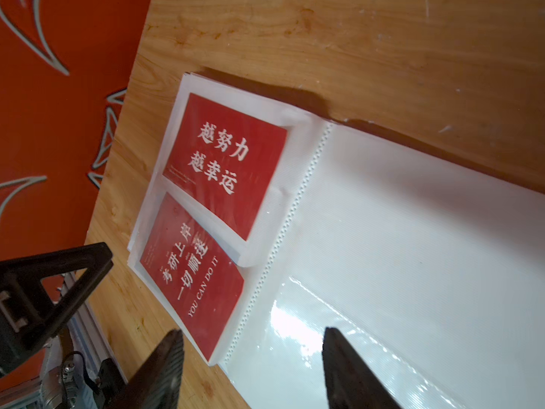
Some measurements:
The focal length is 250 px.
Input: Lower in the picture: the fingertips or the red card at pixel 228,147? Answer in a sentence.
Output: The fingertips are lower in the picture.
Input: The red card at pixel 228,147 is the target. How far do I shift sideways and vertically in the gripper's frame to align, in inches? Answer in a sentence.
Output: The gripper should go 1.1 in to the left and 0.8 in up.
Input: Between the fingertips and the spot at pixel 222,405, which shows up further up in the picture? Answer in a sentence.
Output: The fingertips are further up in the picture.
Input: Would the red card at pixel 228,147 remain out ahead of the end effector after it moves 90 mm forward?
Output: yes
